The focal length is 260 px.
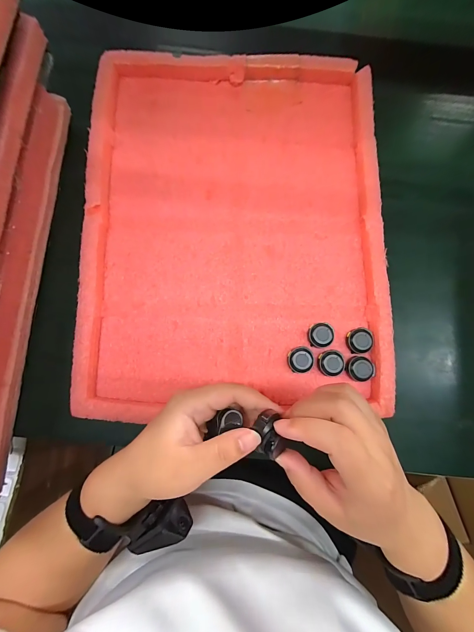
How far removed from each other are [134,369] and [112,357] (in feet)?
0.100

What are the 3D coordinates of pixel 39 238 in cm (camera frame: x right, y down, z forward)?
(-24.4, -9.5, 31.9)

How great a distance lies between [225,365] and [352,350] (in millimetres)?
152

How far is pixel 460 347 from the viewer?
0.344 metres

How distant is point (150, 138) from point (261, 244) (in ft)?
0.663

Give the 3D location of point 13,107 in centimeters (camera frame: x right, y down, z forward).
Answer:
(-22.3, -20.8, 25.7)

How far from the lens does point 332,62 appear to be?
1.131 ft

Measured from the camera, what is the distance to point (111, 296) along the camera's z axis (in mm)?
316

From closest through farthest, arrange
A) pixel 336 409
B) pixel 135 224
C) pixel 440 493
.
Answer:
pixel 336 409
pixel 135 224
pixel 440 493

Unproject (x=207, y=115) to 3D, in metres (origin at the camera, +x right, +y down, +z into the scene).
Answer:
(-0.039, -0.268, 0.345)

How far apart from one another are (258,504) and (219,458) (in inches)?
8.26

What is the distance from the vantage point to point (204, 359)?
1.007 feet

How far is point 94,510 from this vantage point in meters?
0.211

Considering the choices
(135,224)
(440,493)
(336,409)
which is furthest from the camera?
(440,493)

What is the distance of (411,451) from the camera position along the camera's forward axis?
33.3 cm

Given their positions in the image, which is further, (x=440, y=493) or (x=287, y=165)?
(x=440, y=493)

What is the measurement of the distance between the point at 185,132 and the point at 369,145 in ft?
0.779

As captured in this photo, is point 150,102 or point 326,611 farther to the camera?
point 150,102

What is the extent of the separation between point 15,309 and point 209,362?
9.15 inches

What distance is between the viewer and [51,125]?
0.318 meters

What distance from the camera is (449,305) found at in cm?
35.0

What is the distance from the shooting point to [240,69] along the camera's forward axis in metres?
0.343

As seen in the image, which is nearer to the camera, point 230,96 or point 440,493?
point 230,96
